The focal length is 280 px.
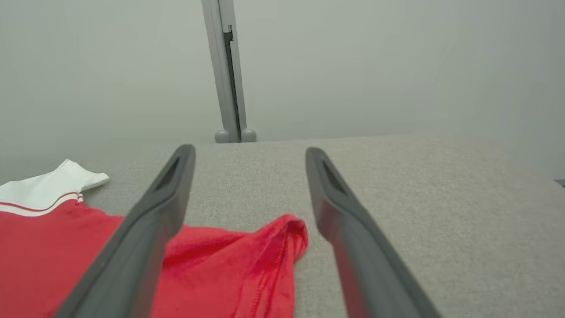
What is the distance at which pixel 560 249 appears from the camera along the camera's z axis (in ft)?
0.855

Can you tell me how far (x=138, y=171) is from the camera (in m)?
0.371

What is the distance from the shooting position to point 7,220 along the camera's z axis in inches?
10.80

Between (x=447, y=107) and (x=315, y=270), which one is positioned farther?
(x=447, y=107)

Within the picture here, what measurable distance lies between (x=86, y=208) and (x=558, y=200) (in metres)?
0.496

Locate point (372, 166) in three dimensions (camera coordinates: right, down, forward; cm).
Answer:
(11.3, 0.8, 36.9)

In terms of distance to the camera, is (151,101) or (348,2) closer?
(348,2)

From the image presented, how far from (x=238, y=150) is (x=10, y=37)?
0.676 metres

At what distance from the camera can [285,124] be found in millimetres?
719

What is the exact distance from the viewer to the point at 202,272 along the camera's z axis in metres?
0.231

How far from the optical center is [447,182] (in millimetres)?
339

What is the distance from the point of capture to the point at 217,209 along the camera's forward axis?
300mm

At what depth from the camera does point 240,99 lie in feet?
2.230

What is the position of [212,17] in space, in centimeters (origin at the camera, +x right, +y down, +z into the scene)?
(-15.1, -30.7, 57.3)

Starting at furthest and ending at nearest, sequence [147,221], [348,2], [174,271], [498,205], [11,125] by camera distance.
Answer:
[11,125] > [348,2] > [498,205] > [174,271] > [147,221]

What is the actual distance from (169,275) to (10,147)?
914mm

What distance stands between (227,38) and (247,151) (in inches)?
13.19

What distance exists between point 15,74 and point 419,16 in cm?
97.8

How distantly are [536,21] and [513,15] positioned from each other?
0.050 meters

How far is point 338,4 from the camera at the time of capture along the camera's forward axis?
56.3 cm

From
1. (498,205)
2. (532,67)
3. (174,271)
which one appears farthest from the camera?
(532,67)

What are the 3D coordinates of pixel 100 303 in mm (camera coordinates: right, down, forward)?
(-35, 28, 52)

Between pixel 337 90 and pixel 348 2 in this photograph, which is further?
pixel 337 90
